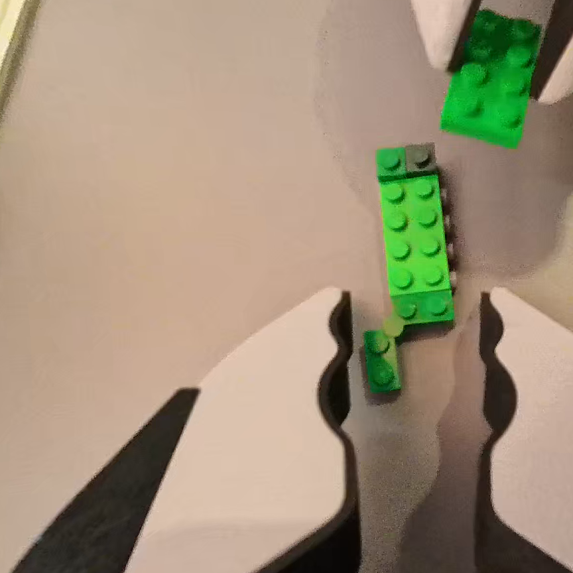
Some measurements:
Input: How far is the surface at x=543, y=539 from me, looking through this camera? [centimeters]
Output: approximately 6.0 centimeters
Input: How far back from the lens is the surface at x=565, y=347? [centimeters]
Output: approximately 9.4 centimeters
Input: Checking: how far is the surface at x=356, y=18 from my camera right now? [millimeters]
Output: approximately 173 millimeters
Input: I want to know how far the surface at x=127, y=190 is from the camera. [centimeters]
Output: approximately 18.3 centimeters
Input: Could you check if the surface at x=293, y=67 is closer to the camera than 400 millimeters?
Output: yes
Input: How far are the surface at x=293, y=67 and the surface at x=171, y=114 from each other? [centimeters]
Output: approximately 4.1 centimeters
